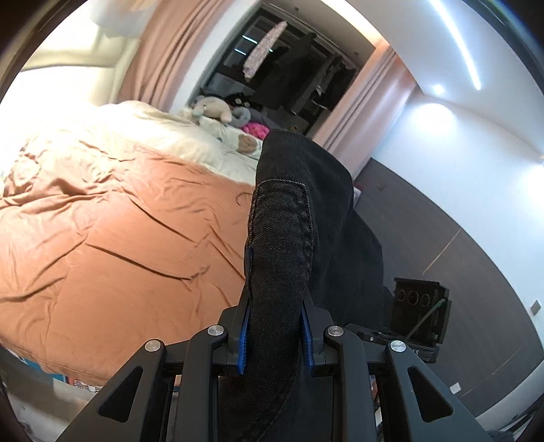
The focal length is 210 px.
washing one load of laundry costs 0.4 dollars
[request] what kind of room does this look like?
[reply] it looks like a bedroom.
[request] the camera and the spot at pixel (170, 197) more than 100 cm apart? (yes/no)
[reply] no
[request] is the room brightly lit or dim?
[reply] brightly lit
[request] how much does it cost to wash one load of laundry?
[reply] it costs 0.4 dollars per load.
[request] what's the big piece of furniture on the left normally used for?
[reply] sleeping on
